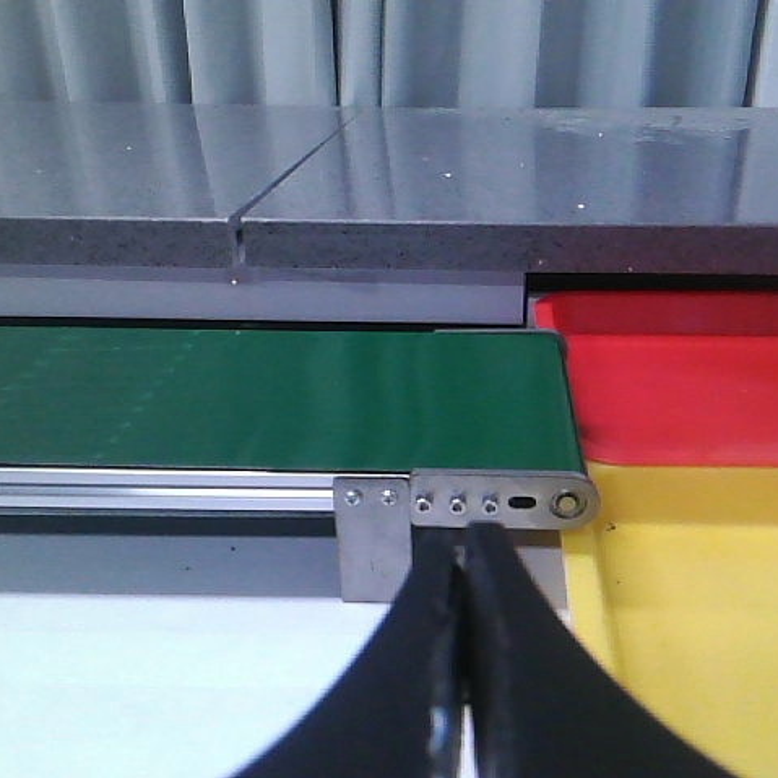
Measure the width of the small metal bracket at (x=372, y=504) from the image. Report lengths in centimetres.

3

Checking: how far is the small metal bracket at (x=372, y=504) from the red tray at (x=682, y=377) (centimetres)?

30

